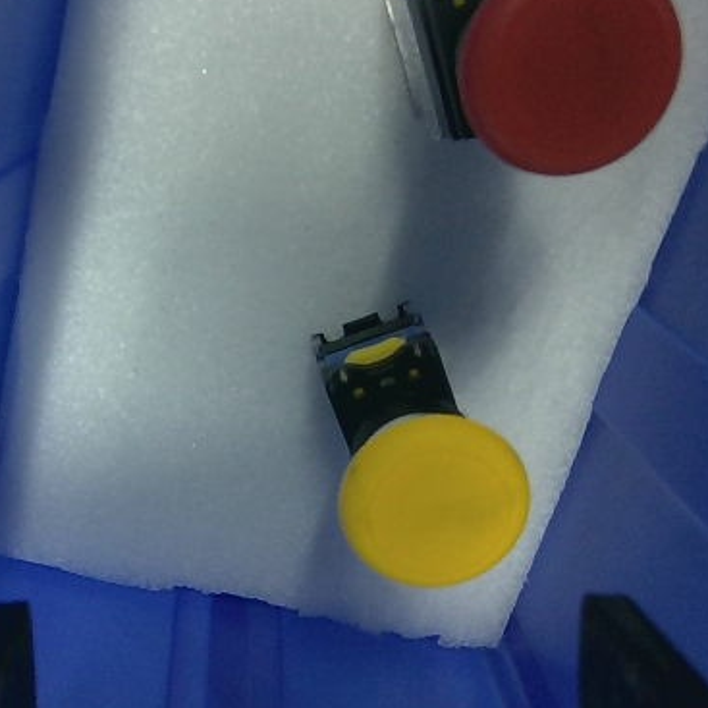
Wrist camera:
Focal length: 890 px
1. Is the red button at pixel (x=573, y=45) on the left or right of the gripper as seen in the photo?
Right.
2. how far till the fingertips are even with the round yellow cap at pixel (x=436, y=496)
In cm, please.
Roughly 1.9 centimeters.
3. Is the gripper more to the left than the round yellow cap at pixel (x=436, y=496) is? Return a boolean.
True
